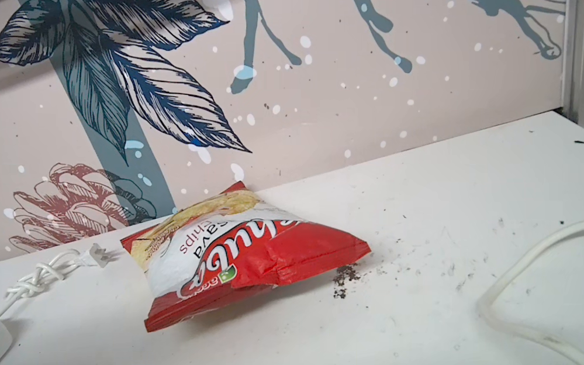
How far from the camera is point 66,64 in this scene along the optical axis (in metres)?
0.54

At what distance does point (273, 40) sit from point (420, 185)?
10.00 inches

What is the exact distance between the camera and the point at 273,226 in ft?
1.13

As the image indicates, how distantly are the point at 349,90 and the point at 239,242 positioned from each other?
0.29 m

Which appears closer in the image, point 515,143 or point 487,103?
point 515,143

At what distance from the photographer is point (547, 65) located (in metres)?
0.54

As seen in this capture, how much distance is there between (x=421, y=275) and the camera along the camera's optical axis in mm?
337

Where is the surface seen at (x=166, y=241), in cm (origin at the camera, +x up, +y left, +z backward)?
(-5.9, 13.1, -39.9)

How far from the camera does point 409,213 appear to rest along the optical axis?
0.42m

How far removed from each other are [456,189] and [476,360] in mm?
209

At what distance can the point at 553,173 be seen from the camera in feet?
1.35

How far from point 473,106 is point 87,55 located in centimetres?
52.6

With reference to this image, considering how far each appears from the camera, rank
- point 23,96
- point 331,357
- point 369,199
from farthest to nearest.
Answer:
point 23,96, point 369,199, point 331,357

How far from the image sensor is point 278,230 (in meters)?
0.34

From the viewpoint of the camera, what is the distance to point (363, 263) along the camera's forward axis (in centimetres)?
36.7

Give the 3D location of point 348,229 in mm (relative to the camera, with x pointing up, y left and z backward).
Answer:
(-49, -59, -425)

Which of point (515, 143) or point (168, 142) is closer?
point (515, 143)

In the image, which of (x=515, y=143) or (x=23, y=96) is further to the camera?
(x=23, y=96)

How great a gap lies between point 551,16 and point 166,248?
51.6 cm

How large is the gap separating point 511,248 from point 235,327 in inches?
9.51

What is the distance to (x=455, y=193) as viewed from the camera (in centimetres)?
42.6

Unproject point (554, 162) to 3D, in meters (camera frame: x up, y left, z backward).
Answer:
(0.015, -0.265, -0.427)

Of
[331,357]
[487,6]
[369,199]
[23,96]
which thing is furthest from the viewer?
[23,96]
